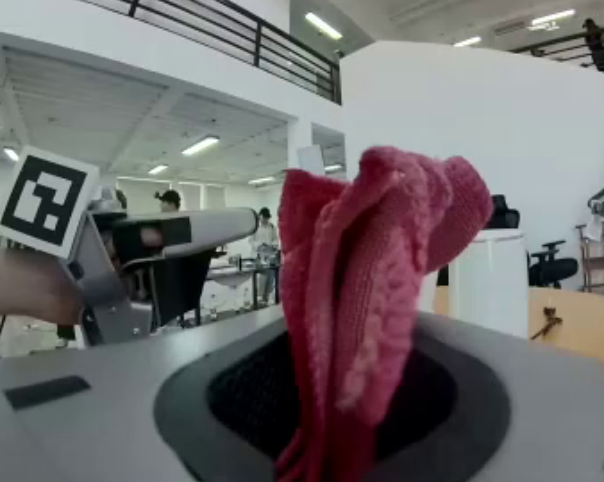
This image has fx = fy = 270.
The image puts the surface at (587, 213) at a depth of 1.8 metres.
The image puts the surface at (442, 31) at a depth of 4.8 metres.
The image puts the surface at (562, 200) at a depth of 1.9 metres.
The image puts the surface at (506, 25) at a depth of 3.9 metres.
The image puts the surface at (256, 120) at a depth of 3.4 metres.
